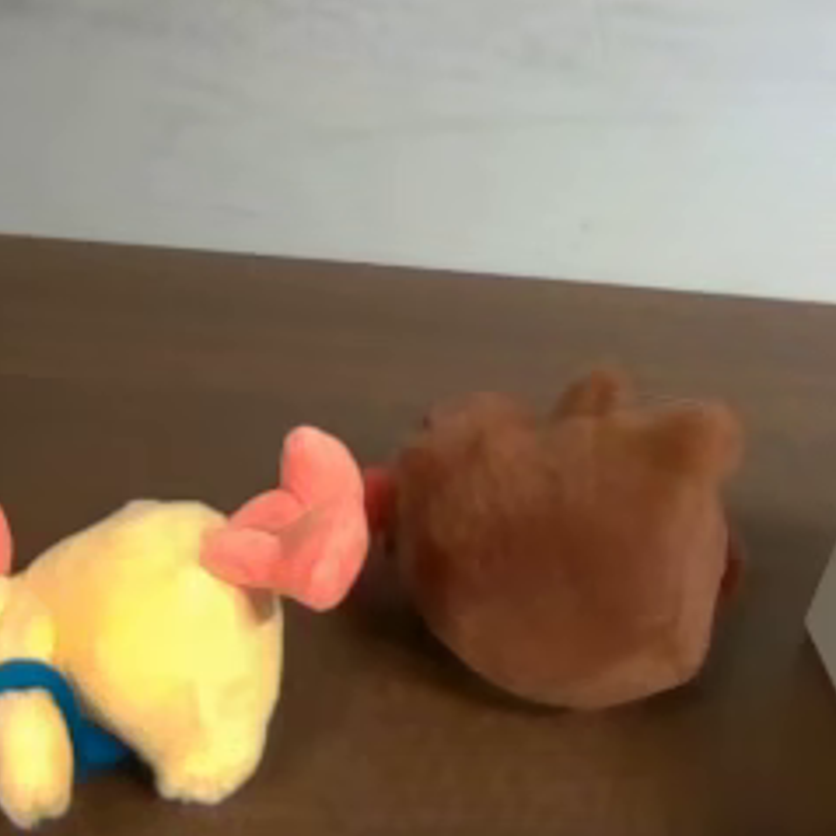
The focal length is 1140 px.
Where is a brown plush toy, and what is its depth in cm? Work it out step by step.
Position in the image: (550, 515)
Opposite edges: (404, 576), (724, 516)
Size in pixels = sqrt((724 - 404)^2 + (576 - 516)^2) = 326 px
Actual size: about 9.7 cm
Distance from the camera = focal length * actual size / size in pixels = 1140 * 9.7 / 326 = 33.9 cm
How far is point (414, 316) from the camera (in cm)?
58.3
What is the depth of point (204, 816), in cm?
30.6
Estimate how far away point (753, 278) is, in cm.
64.8
